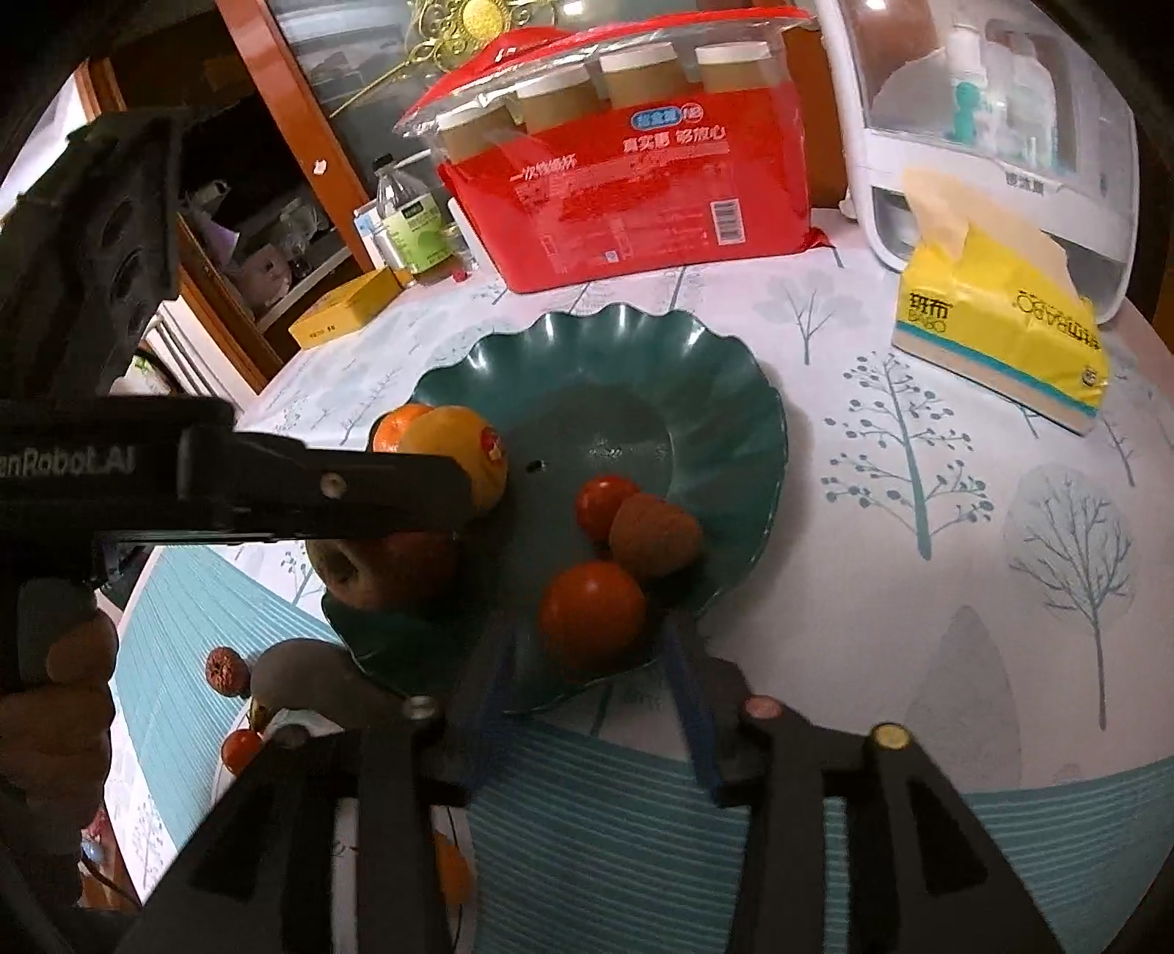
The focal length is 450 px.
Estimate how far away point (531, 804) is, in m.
0.13
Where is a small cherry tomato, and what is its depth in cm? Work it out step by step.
Location: (602, 505)
Edge pixels: (583, 531), (619, 475)
Apparent size = √((619 − 583)² + (531 − 475)²) = 67 px
Physical size ≈ 2.6 cm
Depth = focal length × physical size ÷ apparent size = 450 × 2.6 ÷ 67 = 17.5 cm
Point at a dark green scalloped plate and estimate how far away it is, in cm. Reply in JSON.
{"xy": [734, 412], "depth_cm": 18.9}
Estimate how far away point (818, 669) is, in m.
0.13
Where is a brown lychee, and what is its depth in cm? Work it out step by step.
Location: (654, 534)
Edge pixels: (618, 510), (687, 566)
Apparent size = √((687 − 618)² + (566 − 510)²) = 89 px
Physical size ≈ 3.0 cm
Depth = focal length × physical size ÷ apparent size = 450 × 3.0 ÷ 89 = 15.2 cm
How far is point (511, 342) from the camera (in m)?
0.28
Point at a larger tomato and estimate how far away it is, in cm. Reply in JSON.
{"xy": [593, 606], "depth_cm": 10.7}
